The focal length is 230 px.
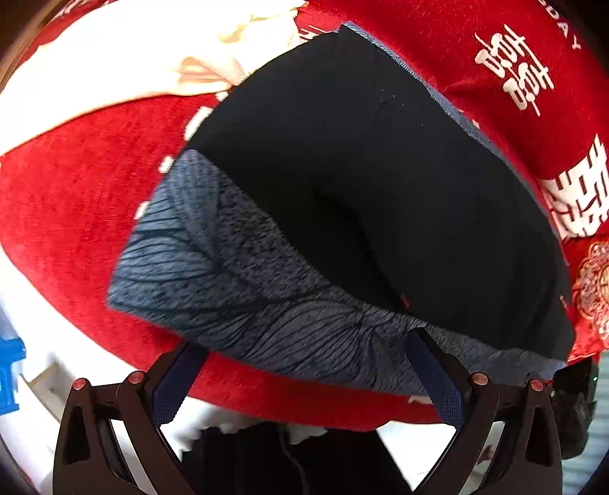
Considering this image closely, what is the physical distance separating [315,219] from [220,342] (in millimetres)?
67

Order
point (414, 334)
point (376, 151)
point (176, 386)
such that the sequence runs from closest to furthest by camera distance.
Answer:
point (176, 386) → point (414, 334) → point (376, 151)

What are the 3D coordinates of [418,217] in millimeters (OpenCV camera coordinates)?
(69, -26, 130)

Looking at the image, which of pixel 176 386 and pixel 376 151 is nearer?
pixel 176 386

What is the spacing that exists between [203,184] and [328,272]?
0.066m

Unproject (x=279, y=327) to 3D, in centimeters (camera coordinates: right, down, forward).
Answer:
(-1.1, 2.7, 9.1)

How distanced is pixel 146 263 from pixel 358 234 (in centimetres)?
9.7

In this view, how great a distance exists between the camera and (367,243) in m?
0.119

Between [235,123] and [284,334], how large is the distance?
96 mm

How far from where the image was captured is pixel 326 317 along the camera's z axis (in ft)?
0.333

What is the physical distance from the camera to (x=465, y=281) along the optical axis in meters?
0.140

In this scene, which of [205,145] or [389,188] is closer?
[205,145]

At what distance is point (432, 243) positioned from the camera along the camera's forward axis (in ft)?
0.434

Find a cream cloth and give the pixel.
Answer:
(160,50)

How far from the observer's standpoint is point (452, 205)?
0.483ft

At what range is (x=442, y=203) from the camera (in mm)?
142

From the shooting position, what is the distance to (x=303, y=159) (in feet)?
0.343

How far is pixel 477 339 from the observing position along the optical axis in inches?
5.52

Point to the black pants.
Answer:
[372, 171]
